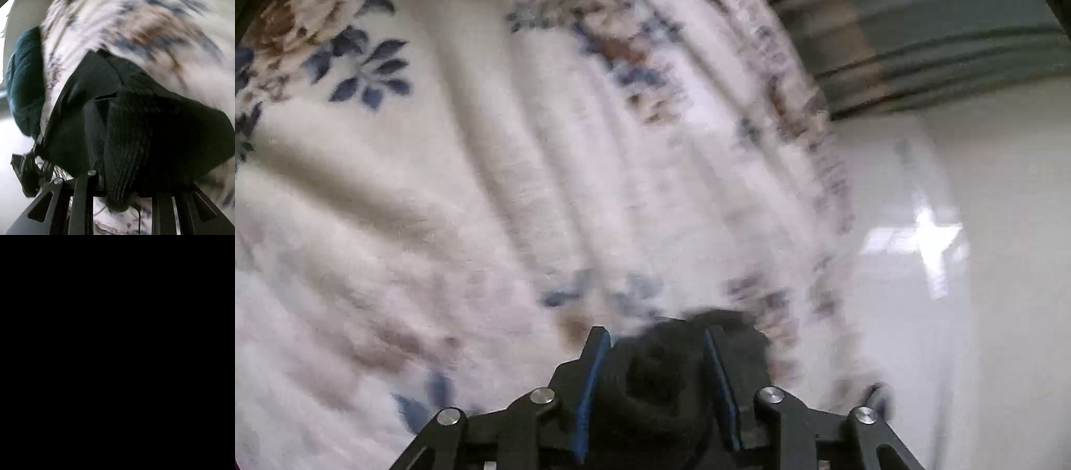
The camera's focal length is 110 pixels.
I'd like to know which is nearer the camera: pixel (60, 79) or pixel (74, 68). Pixel (74, 68).
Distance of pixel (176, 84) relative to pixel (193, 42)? About 8.5 cm.
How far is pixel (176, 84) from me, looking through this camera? About 15.7 cm.
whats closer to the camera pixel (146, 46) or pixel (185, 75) Pixel (185, 75).
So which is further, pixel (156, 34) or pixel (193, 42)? Pixel (156, 34).
